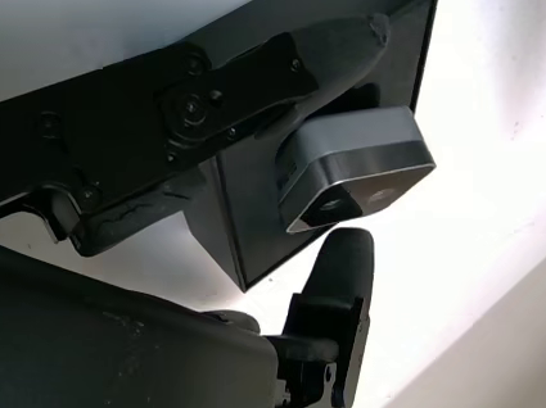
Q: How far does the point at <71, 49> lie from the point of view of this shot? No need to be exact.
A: ~13 centimetres
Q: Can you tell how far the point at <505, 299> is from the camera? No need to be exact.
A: ~76 centimetres
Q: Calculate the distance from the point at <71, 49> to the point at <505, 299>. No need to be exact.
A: ~76 centimetres
